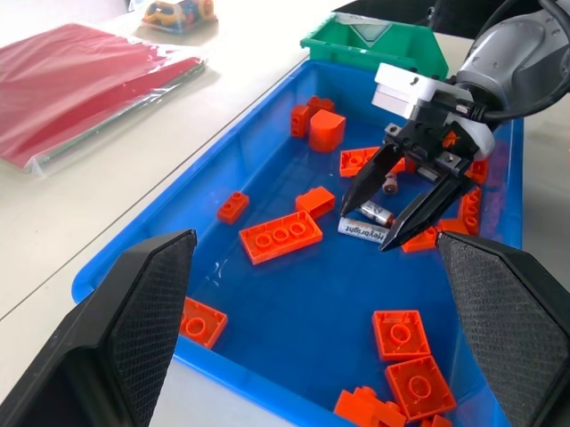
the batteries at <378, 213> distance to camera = 290 mm
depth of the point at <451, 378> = 211 mm
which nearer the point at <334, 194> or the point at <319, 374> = The point at <319, 374>
